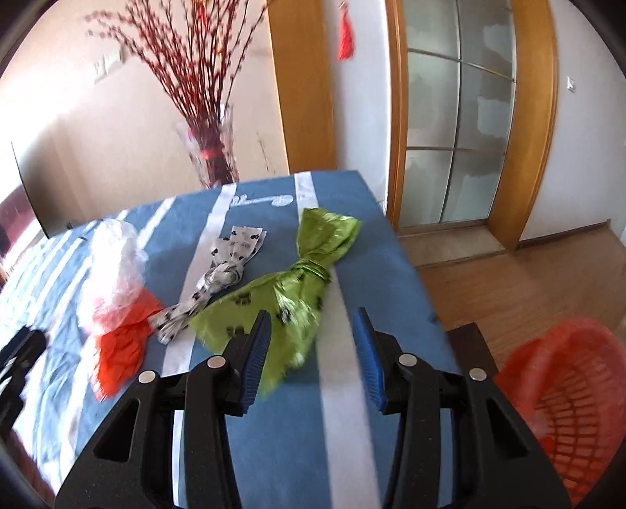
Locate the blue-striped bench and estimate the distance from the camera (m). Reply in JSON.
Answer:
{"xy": [274, 450], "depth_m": 0.114}

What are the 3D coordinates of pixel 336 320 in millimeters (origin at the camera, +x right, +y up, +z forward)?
(19, -53, 189)

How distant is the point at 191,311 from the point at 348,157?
74.2 centimetres

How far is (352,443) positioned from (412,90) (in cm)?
122.5

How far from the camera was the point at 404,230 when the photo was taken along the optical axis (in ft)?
4.593

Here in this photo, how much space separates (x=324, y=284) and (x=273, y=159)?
0.680 m

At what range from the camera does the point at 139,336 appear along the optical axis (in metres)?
0.175

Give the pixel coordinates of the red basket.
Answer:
(567,407)

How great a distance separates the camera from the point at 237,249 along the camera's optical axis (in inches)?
9.70

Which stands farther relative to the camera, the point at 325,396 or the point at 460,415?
the point at 325,396

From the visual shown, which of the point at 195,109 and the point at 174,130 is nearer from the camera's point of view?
the point at 195,109

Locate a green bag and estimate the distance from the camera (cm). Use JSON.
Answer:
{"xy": [289, 289], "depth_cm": 19.2}

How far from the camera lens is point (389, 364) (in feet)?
0.248

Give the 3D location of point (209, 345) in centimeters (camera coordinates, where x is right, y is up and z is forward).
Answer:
(-7.6, -6.8, 15.9)

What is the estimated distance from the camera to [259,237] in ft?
0.871

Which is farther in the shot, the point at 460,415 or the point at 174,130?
the point at 174,130

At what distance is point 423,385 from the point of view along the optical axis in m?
0.062

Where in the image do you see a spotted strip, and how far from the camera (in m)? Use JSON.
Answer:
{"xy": [219, 282], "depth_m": 0.209}

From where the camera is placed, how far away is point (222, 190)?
1.309ft

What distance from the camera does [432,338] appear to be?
16.6 centimetres

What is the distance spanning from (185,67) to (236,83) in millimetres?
349
